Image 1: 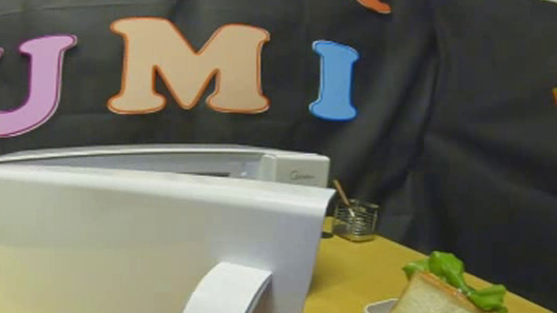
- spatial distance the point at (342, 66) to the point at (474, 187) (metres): 0.543
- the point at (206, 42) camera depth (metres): 0.700
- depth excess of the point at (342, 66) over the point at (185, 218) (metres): 0.724
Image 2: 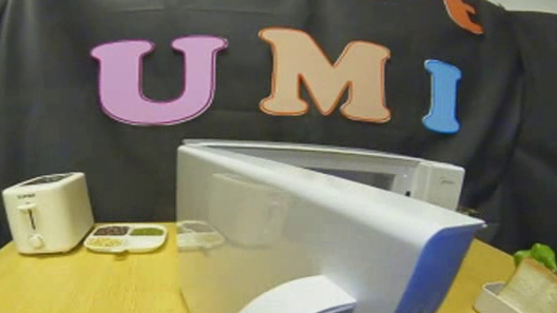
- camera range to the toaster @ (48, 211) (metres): 0.451
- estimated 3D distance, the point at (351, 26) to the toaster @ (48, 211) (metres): 0.833
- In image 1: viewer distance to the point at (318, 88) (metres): 0.842
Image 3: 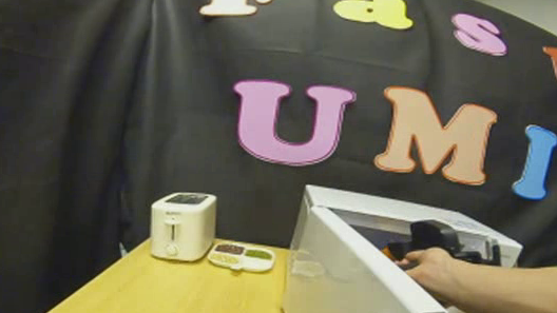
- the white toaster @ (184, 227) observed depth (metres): 0.673
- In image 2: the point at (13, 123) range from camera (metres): 0.600
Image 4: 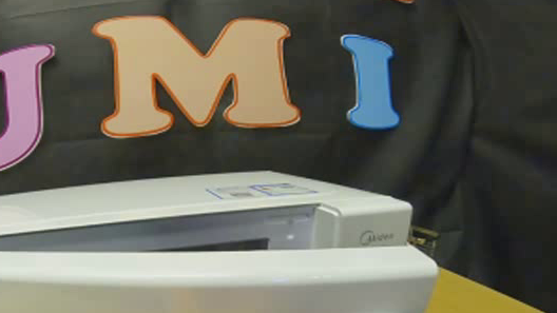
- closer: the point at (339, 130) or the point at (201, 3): point at (201, 3)
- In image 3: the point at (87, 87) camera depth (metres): 0.705
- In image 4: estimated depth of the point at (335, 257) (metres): 0.141
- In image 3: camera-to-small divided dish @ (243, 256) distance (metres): 0.772
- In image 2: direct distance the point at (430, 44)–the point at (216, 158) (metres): 0.901
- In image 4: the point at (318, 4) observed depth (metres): 0.672
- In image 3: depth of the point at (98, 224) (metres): 0.808
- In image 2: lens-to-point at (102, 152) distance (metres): 0.693
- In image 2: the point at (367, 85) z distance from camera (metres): 0.834
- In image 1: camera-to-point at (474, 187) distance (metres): 0.898
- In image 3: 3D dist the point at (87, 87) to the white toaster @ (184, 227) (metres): 0.452
